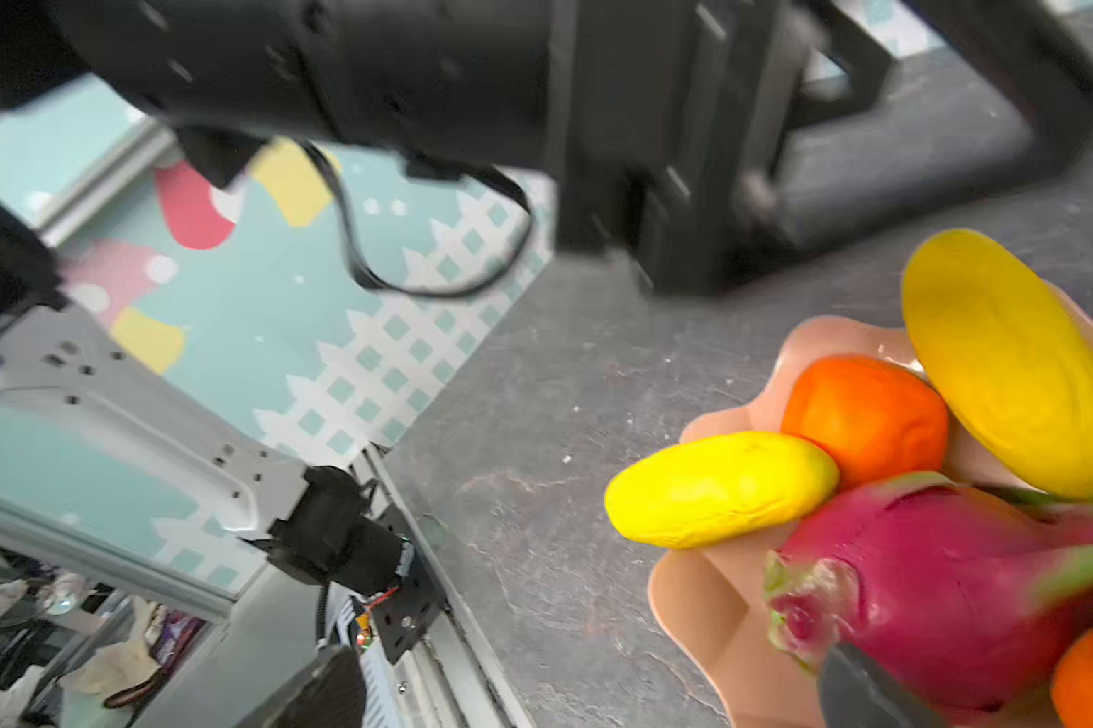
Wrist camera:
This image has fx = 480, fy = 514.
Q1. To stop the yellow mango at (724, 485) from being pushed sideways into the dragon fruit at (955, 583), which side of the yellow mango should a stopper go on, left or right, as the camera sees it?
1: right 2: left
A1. 1

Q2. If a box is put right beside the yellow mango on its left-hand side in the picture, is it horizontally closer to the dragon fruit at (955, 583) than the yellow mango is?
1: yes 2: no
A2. 2

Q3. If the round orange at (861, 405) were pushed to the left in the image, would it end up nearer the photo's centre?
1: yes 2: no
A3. 1

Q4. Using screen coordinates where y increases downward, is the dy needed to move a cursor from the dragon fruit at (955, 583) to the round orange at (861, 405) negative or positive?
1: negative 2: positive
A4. 1

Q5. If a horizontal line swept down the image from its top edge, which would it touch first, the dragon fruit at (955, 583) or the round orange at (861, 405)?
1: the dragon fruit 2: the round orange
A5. 2

